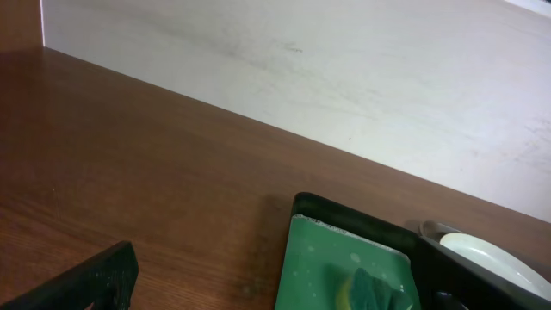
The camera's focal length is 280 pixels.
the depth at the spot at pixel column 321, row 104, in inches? around 23.5 in
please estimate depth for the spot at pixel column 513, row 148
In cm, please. around 59.5 cm
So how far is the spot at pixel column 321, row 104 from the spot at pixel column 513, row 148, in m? around 0.425 m
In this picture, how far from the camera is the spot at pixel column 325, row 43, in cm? around 54.2 cm
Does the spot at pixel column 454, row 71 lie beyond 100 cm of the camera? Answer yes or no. no
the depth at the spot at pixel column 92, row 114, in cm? around 44.2 cm
